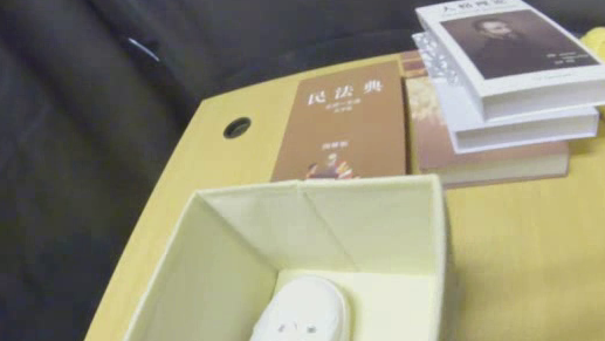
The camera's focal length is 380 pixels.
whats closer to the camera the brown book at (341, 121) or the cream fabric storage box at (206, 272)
cream fabric storage box
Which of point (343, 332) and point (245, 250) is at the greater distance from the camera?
point (245, 250)
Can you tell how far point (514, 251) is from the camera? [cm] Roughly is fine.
33
